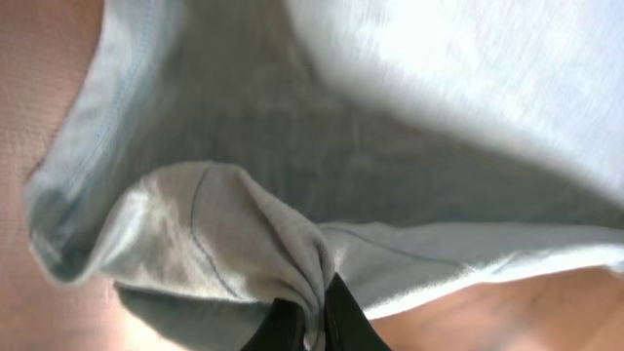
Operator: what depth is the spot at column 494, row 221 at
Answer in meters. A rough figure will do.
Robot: 0.32 m
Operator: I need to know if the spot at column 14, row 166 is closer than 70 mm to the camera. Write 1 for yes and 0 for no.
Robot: 0
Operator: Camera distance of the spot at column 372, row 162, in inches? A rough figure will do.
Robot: 9 in
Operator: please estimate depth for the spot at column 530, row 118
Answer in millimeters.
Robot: 265 mm
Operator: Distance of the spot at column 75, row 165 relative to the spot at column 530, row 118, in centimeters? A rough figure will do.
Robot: 32 cm
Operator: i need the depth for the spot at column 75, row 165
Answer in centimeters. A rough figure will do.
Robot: 14 cm
